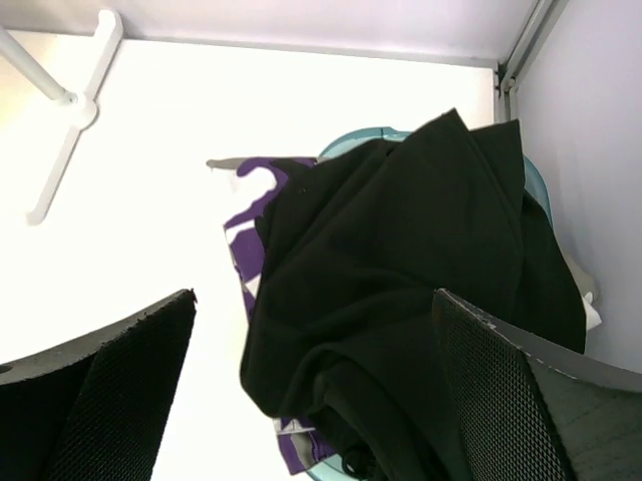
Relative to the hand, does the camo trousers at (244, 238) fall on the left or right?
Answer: From what I can see, left.
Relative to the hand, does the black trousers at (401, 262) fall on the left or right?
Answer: From what I can see, right.
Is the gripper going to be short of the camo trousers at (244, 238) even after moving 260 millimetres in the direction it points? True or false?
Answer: False.
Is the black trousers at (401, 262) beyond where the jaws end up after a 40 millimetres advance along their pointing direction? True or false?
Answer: True.
